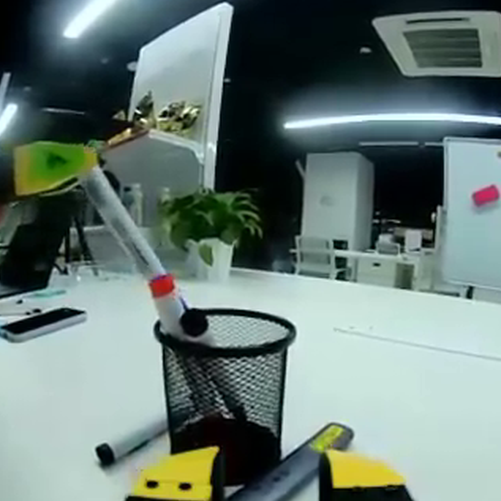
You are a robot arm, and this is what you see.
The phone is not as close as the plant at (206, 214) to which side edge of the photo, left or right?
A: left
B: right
B
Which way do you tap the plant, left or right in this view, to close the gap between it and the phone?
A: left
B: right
A
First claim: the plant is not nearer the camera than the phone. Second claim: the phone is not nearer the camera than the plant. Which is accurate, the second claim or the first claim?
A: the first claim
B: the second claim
A
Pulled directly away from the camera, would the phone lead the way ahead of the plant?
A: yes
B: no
B
